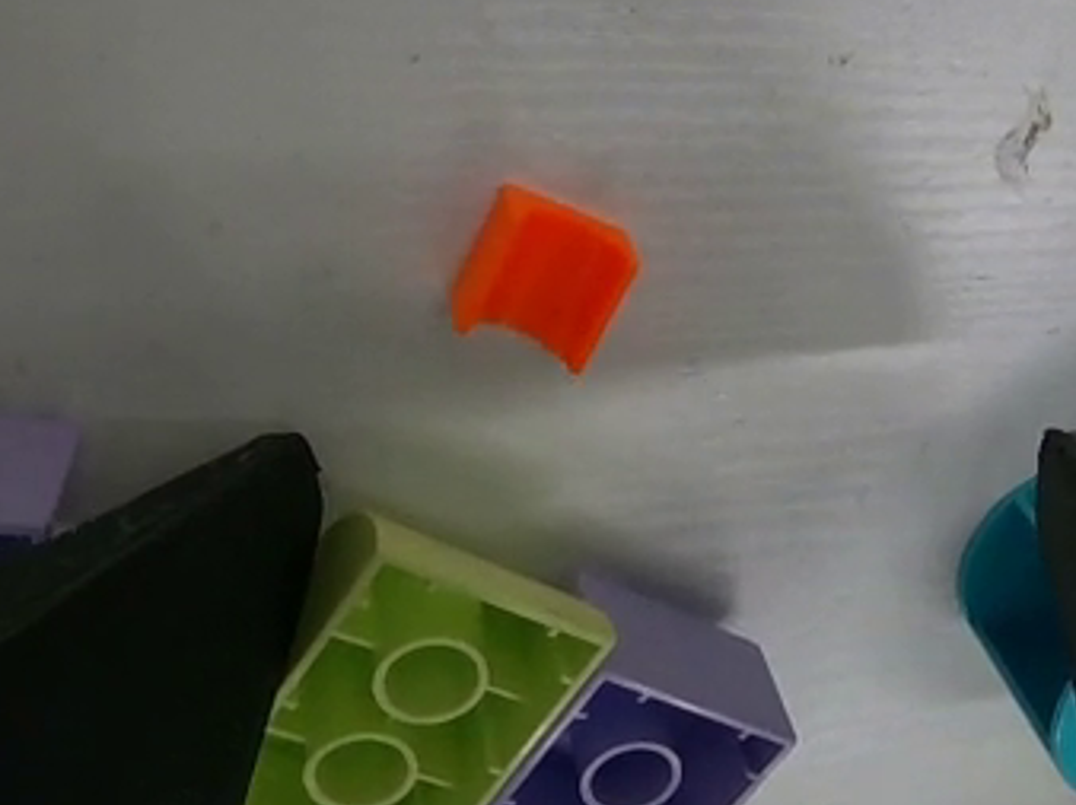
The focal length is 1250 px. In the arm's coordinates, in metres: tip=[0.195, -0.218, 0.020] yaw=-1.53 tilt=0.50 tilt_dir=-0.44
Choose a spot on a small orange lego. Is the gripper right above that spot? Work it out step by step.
Small orange lego: at (549, 275)
Going straight down, the gripper lands at: (648, 412)
Offset right in the picture ≈ -0.012 m
Offset up in the picture ≈ 0.024 m
Picture right, in the arm's axes = (cos(yaw), sin(yaw)) = (cos(-1.53), sin(-1.53)) = (0.041, -0.999)
Picture up, in the arm's axes = (-sin(yaw), cos(yaw)) = (0.999, 0.041)
Move = offset right × picture right + offset up × picture up = -0.012 × (0.041, -0.999) + 0.024 × (0.999, 0.041) = (0.023, 0.013) m
Goal = tip + move = (0.195, -0.218) + (0.023, 0.013) = (0.218, -0.205) m
Distance to move = √(0.023² + 0.013²) = 0.026 m
Lined up (within 0.02 m)? 0.026 ≥ 0.02, so no
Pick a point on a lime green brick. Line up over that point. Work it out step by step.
Lime green brick: at (440, 663)
Going straight down, the gripper lands at: (648, 412)
Offset right in the picture ≈ -0.029 m
Offset up in the picture ≈ -0.020 m
Picture right, in the arm's axes = (cos(yaw), sin(yaw)) = (cos(-1.53), sin(-1.53)) = (0.041, -0.999)
Picture up, in the arm's axes = (-sin(yaw), cos(yaw)) = (0.999, 0.041)
Move = offset right × picture right + offset up × picture up = -0.029 × (0.041, -0.999) + (-0.020) × (0.999, 0.041) = (-0.021, 0.028) m
Goal = tip + move = (0.195, -0.218) + (-0.021, 0.028) = (0.174, -0.190) m
Distance to move = √((-0.021)² + 0.028²) = 0.035 m
Lined up before moving (within 0.02 m)? 0.035 ≥ 0.02, so no
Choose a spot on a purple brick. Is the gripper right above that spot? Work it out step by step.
Purple brick: at (682, 720)
Going straight down, the gripper lands at: (648, 412)
Offset right in the picture ≈ 0.000 m
Offset up in the picture ≈ -0.037 m
Picture right, in the arm's axes = (cos(yaw), sin(yaw)) = (cos(-1.53), sin(-1.53)) = (0.041, -0.999)
Picture up, in the arm's axes = (-sin(yaw), cos(yaw)) = (0.999, 0.041)
Move = offset right × picture right + offset up × picture up = 0.000 × (0.041, -0.999) + (-0.037) × (0.999, 0.041) = (-0.037, -0.002) m
Goal = tip + move = (0.195, -0.218) + (-0.037, -0.002) = (0.158, -0.220) m
Distance to move = √((-0.037)² + (-0.002)²) = 0.037 m
Lined up (within 0.02 m)? 0.037 ≥ 0.02, so no
